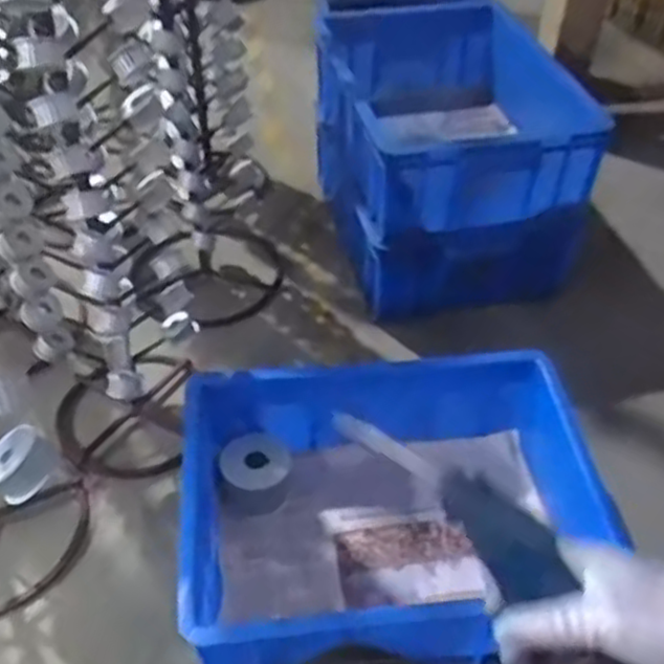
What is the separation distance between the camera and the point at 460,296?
1040 mm

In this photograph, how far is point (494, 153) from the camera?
2.905ft

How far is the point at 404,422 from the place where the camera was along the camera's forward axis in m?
0.898

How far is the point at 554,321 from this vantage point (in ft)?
3.486

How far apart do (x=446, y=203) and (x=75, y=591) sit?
1.957ft

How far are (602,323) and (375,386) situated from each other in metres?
0.382

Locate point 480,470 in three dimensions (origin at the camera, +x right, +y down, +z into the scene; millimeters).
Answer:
(172, 161, 913)

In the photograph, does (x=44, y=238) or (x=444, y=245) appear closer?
(x=44, y=238)

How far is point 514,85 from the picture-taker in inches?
42.86

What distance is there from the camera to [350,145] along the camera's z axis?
3.391 feet

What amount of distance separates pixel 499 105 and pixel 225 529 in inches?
28.32

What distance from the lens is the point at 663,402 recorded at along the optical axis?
0.964 metres

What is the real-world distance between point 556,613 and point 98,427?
0.706 m

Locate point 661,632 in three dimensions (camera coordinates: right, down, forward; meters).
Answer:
(0.153, 0.140, 0.367)

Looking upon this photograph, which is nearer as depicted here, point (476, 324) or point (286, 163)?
point (476, 324)

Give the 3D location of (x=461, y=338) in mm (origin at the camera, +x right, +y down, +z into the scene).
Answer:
(177, 9, 1080)

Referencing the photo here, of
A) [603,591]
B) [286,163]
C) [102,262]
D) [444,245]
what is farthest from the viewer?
[286,163]

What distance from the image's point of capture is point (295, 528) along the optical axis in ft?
2.814

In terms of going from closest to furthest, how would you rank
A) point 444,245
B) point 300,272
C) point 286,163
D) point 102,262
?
point 102,262 → point 444,245 → point 300,272 → point 286,163

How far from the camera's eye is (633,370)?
1.088 m

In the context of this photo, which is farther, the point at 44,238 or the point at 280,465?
the point at 280,465

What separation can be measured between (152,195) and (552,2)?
1.078 metres

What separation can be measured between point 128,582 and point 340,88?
26.41 inches
